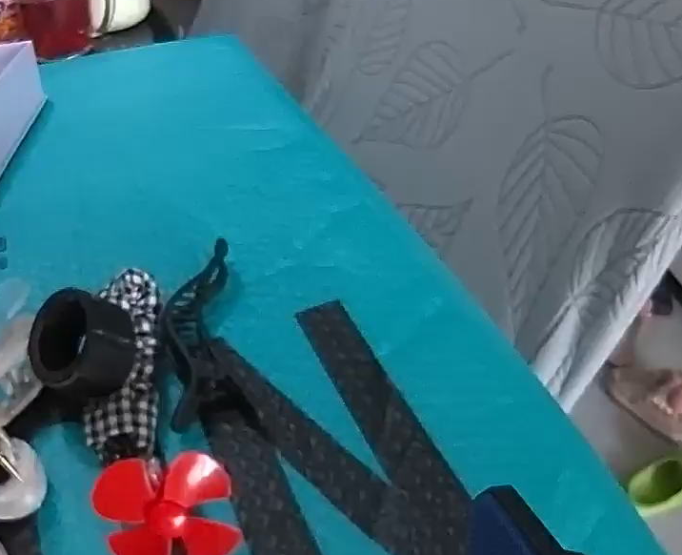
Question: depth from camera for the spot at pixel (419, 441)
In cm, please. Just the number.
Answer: 23.6

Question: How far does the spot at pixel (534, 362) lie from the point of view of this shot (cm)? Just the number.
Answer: 41.9

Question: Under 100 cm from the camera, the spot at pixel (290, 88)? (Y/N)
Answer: Y

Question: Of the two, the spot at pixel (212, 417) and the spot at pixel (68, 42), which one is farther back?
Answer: spot at pixel (68, 42)

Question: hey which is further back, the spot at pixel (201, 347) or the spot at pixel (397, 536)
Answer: spot at pixel (201, 347)

